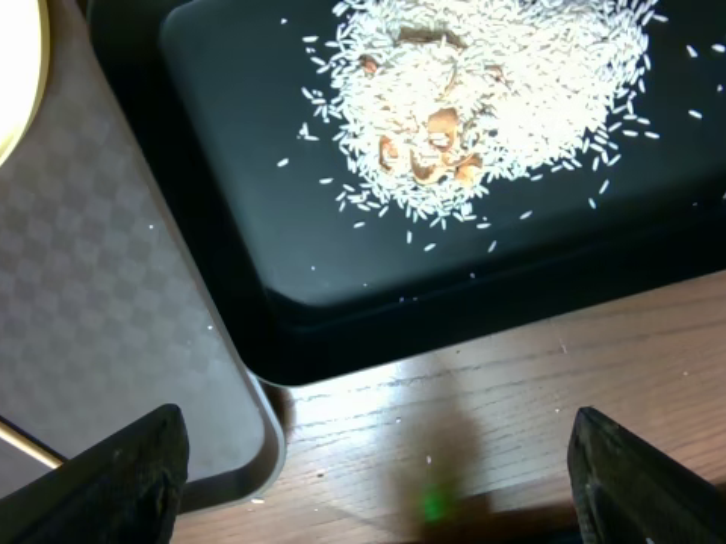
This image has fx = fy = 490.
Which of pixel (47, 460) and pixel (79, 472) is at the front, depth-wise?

Should be pixel (79, 472).

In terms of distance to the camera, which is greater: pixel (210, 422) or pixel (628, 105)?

Pixel (210, 422) is the farther one.

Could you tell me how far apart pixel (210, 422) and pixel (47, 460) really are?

Estimated: 0.111 meters.

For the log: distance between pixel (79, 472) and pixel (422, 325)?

Best guess: 0.188 meters.

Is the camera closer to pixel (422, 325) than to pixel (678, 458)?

Yes

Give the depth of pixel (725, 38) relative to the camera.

I'd say 0.212 meters.

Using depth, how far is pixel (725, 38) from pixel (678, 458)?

It's about 0.240 meters.

